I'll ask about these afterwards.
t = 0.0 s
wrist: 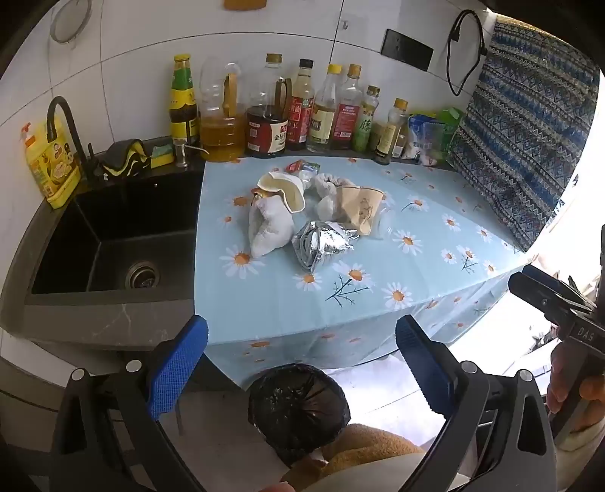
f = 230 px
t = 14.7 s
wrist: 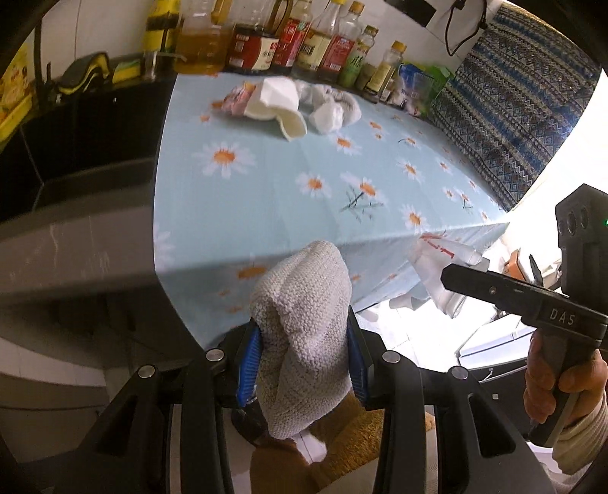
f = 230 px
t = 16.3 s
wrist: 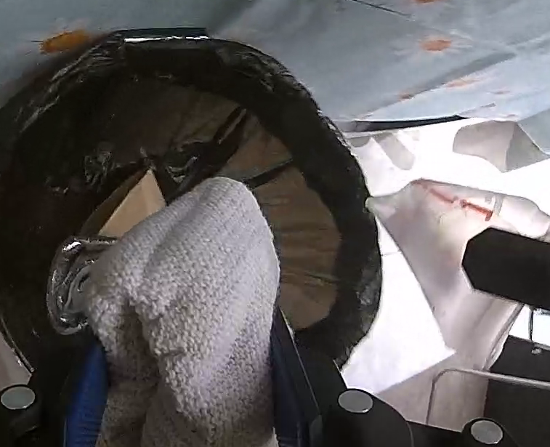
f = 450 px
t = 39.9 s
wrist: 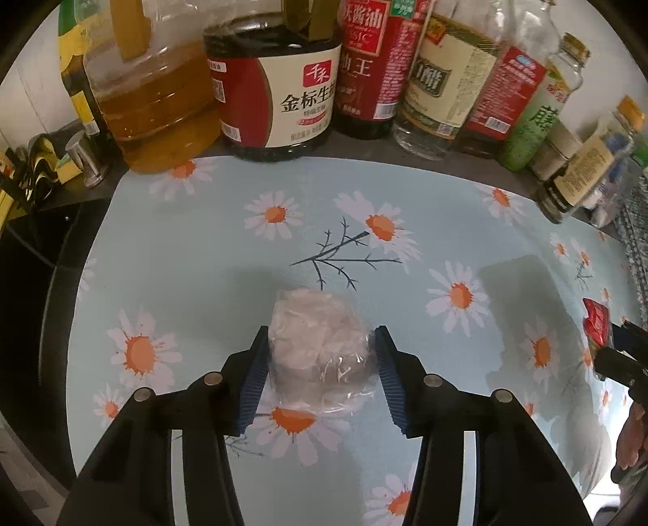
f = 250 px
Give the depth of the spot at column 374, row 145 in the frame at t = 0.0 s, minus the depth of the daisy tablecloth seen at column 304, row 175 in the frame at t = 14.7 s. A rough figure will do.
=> 14 inches
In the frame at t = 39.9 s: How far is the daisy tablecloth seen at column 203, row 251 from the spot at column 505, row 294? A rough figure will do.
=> 9 inches
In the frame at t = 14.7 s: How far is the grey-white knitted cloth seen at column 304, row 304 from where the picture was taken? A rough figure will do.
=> 4 inches
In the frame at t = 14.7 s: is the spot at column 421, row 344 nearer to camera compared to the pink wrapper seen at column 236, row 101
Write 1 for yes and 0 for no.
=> 0
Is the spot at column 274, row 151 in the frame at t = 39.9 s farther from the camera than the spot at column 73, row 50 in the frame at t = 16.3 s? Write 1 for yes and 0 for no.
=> 0
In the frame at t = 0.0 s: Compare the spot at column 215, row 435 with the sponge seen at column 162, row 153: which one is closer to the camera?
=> The sponge seen at column 162, row 153
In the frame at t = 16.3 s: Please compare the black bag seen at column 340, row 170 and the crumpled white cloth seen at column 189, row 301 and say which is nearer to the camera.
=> The crumpled white cloth
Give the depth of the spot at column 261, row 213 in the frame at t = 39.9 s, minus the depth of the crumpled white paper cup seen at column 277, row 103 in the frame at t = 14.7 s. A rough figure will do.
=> -3 inches
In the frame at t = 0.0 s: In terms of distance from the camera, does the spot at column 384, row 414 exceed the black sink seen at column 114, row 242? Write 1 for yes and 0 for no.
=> 1
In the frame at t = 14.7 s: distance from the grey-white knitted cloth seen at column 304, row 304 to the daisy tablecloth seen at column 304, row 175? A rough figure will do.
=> 8 inches
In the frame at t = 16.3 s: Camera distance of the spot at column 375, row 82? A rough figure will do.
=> 13 inches
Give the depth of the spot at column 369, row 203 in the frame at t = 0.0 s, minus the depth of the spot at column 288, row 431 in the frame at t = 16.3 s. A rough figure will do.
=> 11 inches
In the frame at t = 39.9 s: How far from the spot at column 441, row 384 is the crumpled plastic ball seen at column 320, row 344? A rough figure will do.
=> 2 inches
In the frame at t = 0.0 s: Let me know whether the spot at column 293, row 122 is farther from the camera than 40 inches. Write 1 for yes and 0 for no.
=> 0
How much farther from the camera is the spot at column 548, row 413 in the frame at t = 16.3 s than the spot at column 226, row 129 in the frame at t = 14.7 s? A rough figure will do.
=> 27 inches
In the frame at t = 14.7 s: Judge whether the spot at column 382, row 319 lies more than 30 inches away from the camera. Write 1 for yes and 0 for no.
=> 1
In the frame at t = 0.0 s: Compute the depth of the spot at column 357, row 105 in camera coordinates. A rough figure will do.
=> 20 inches
